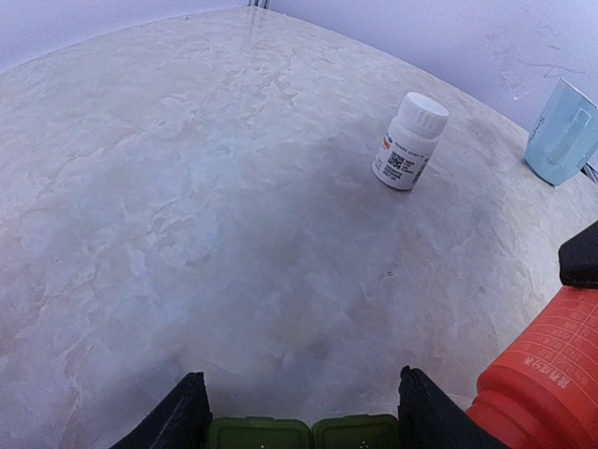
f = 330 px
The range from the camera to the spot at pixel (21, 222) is 0.123 metres.
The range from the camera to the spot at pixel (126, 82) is 0.230 metres.
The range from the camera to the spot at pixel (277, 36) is 0.397 metres.
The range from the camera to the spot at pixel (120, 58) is 0.261 metres.
